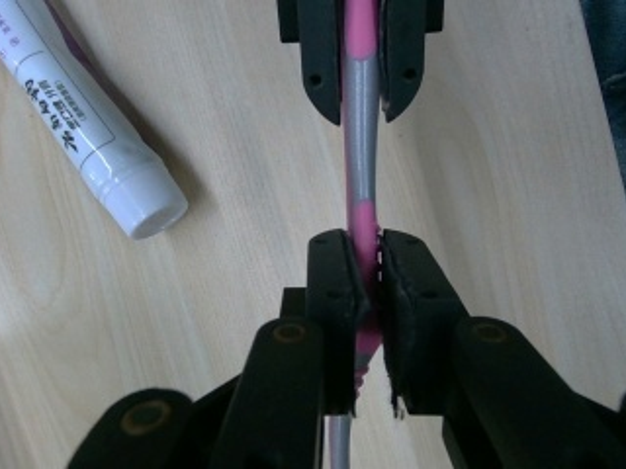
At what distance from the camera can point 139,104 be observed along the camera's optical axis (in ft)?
0.63

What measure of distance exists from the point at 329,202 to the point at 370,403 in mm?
91

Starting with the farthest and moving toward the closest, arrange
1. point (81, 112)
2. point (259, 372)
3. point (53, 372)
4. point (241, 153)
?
point (53, 372) > point (241, 153) > point (81, 112) > point (259, 372)

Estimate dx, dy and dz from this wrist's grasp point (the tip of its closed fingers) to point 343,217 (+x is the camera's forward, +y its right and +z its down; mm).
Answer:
(69, -1, -15)

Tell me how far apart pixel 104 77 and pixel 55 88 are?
0.111 ft

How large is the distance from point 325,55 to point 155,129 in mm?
131

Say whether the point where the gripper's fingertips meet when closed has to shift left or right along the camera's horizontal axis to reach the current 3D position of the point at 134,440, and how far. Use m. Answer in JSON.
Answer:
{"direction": "left", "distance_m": 0.036}

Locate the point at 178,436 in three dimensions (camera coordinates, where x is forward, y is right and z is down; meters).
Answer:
(0.053, -0.017, 0.025)

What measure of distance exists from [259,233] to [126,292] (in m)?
0.07

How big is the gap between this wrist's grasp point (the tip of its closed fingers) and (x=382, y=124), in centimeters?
8.5

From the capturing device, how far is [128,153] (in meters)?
0.16

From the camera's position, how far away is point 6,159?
202mm

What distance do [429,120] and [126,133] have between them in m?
0.12

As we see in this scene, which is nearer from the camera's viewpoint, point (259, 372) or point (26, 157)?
point (259, 372)

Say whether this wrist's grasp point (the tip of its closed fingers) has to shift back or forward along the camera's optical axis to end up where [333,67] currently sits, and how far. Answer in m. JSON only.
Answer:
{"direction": "back", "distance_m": 0.030}

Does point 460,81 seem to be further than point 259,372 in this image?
Yes

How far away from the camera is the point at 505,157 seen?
0.17 metres

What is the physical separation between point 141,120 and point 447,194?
0.14 m

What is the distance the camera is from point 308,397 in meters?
0.06

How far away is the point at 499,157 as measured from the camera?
6.75 inches

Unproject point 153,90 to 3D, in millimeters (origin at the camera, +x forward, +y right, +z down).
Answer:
(190, -70, -64)

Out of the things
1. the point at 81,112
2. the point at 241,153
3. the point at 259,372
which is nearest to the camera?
the point at 259,372

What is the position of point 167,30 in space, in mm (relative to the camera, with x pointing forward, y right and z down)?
(187, -63, -89)

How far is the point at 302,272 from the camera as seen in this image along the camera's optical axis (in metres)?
0.19

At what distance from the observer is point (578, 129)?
0.546 ft

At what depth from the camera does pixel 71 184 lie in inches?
7.83
